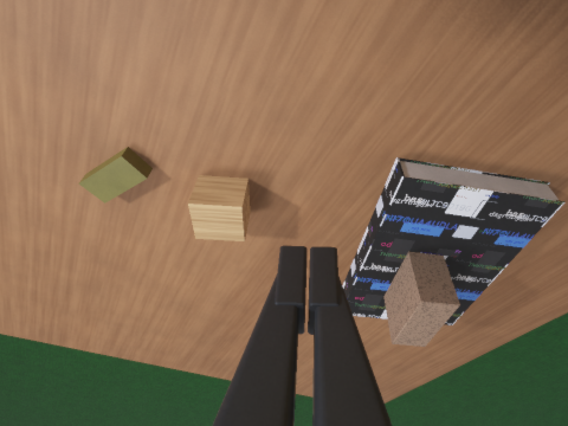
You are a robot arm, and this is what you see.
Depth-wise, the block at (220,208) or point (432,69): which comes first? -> point (432,69)
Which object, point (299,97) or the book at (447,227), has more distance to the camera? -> book at (447,227)
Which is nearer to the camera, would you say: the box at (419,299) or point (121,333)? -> box at (419,299)
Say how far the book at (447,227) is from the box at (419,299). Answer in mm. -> 67
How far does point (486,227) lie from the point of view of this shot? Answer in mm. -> 290
